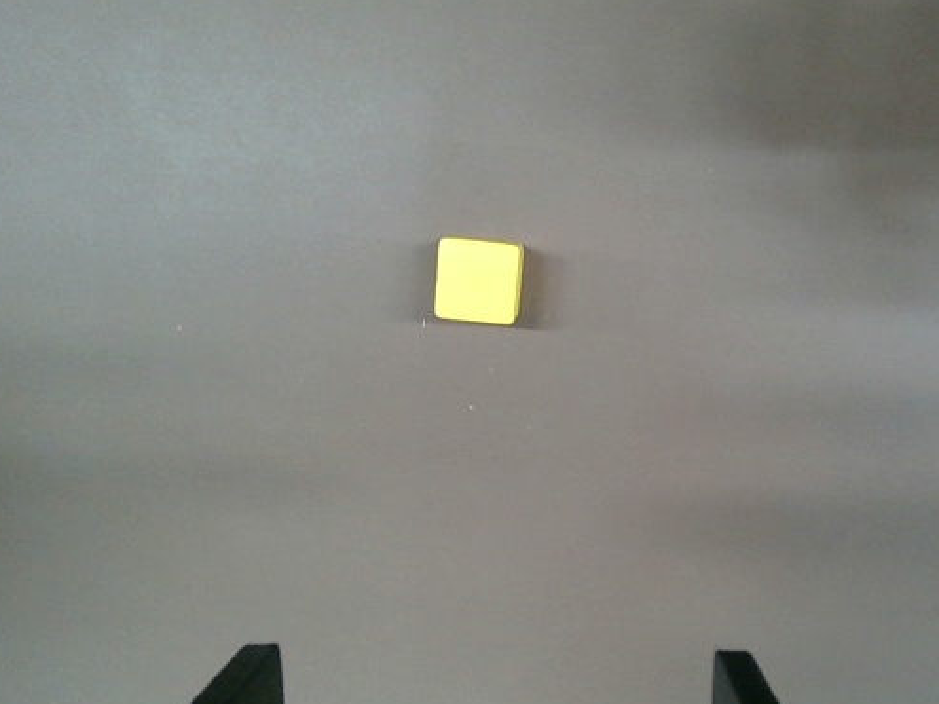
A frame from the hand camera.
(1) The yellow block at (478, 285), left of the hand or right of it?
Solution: Left.
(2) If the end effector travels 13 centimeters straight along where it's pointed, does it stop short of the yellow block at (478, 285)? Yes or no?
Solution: Yes.
